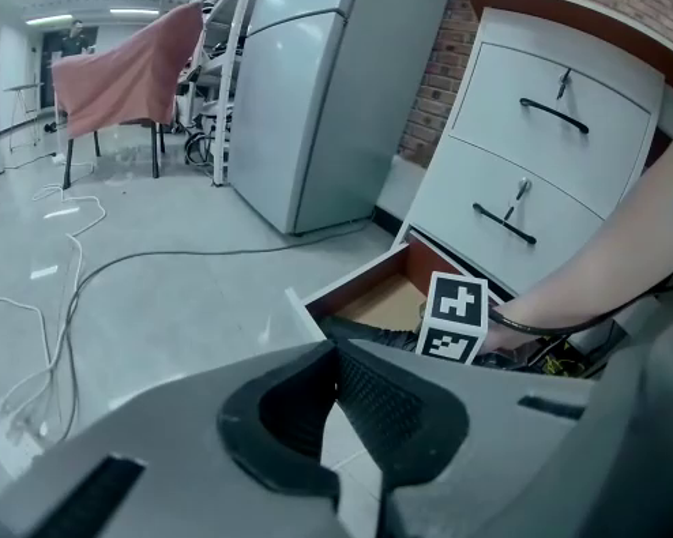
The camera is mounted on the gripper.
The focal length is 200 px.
Q: The point at x=371, y=225 vs the drawer near x=369, y=294: is the first one farther from the camera? True or false?
A: True
Q: Depth-wise, which is further back, the point at x=375, y=292 or the point at x=409, y=203?
A: point at x=409, y=203
Q: Estimate the camera's range to the tall fridge near x=330, y=57. Report lengths in centimeters. Roughly is fine. Leave out the unit.
A: 34
Q: From this vantage point, how far off is the point at x=399, y=196 (centimeters)? Roughly is fine. Leave out the unit.
A: 91
